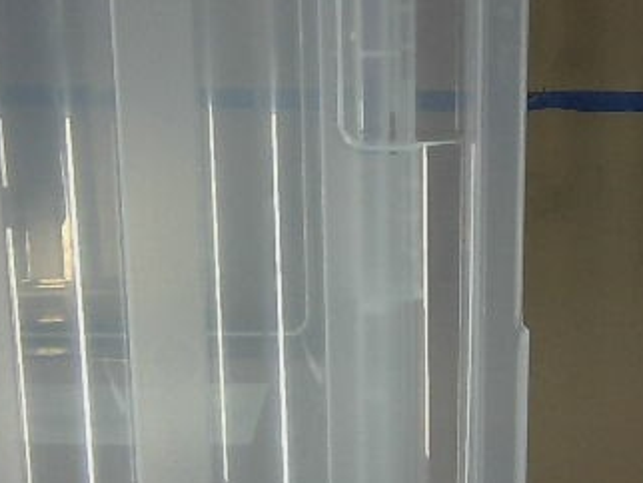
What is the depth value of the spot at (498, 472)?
~30.1 centimetres
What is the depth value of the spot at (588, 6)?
~43.3 centimetres
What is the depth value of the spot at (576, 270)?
~46.0 centimetres
